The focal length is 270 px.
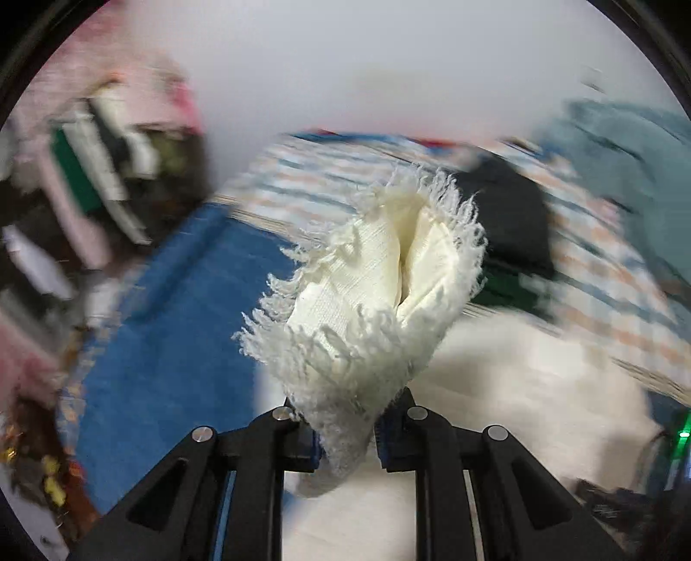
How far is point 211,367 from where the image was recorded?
1.189 ft

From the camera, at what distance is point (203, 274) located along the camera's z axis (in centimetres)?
50.2

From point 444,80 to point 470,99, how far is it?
0.357 ft

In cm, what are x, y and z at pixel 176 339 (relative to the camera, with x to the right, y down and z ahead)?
(-29.6, 8.2, 40.4)

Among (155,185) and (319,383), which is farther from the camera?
(155,185)

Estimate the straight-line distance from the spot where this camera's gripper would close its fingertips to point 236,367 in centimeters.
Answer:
28.3

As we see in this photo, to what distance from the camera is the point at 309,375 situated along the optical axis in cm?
6.7

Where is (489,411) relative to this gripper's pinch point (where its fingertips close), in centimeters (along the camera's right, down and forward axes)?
(16.0, 9.3, 10.6)

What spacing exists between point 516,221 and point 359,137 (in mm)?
736

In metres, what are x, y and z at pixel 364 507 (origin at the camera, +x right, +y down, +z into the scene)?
(0.023, 0.223, 0.211)

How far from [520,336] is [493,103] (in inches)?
32.96

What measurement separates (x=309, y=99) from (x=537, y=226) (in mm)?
1011

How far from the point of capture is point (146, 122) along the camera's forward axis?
0.784m

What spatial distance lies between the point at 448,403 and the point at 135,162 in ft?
4.736

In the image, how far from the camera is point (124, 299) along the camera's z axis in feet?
1.584

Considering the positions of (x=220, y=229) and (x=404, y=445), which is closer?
(x=404, y=445)

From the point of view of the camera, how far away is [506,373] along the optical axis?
25.7 centimetres

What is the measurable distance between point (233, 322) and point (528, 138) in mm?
1059

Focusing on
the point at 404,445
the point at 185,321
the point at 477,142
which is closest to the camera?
the point at 404,445

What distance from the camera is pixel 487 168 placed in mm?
379

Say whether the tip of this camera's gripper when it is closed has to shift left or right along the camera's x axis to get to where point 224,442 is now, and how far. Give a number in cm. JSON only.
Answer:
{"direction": "left", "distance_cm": 3.4}

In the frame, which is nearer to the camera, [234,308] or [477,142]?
[234,308]

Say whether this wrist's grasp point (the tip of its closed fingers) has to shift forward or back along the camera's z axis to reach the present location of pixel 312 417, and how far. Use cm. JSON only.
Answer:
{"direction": "back", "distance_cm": 6.1}

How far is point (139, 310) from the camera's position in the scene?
0.450m

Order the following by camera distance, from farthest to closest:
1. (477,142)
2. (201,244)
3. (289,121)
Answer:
1. (289,121)
2. (477,142)
3. (201,244)

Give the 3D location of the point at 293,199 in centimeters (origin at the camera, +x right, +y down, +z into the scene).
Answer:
(-12.1, -23.4, 62.8)

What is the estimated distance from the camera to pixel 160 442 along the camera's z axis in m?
0.280
